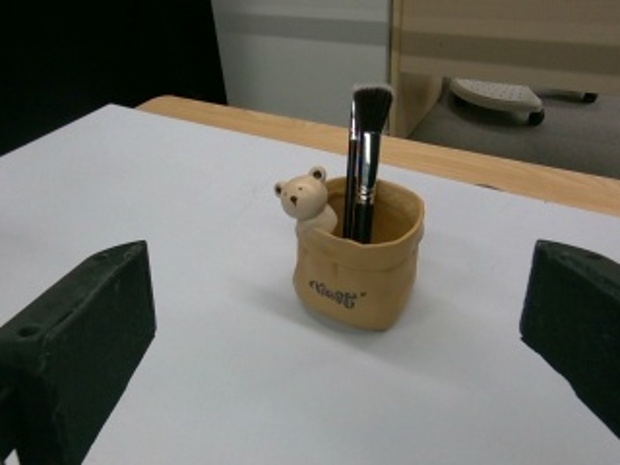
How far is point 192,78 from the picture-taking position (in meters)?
1.581

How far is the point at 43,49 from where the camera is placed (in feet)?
3.931

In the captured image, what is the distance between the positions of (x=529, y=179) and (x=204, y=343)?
1.164 ft

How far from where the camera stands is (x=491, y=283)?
11.90 inches

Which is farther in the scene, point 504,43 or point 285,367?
point 504,43

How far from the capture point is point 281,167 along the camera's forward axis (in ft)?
1.472

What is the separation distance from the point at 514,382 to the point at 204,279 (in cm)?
22.1

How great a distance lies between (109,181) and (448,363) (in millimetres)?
388

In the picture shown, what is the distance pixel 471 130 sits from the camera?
68.16 inches

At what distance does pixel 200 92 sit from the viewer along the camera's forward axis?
5.308 ft

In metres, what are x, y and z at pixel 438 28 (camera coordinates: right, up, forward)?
(0.401, 0.638, 1.318)

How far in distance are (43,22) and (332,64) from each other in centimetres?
91.6

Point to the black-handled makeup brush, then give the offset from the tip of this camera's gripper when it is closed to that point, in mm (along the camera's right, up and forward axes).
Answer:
(365, 159), offset (29, 54, 153)

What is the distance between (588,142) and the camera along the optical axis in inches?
62.78

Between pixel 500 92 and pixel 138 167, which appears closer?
pixel 138 167

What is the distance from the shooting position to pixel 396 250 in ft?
0.763

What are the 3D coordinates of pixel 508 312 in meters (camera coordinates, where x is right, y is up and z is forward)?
(0.132, -0.054, 0.282)

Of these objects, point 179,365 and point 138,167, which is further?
point 138,167
